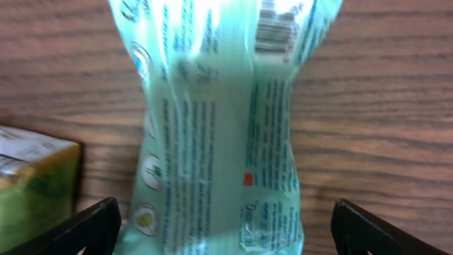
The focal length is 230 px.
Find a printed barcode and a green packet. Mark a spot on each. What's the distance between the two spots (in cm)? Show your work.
Printed barcode: pixel (277, 30), depth ≈ 7.5 cm
Green packet: pixel (219, 52), depth ≈ 7.3 cm
Difference across the image ≈ 2.0 cm
Depth difference = 7.5 − 7.3 = 0.2 cm
Straight-line distance = √(difference across the image² + depth difference²) = √(2.0² + 0.2²) = 2.0 cm
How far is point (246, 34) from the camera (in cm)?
7.4
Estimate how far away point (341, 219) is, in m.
0.087
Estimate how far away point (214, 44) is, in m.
0.072
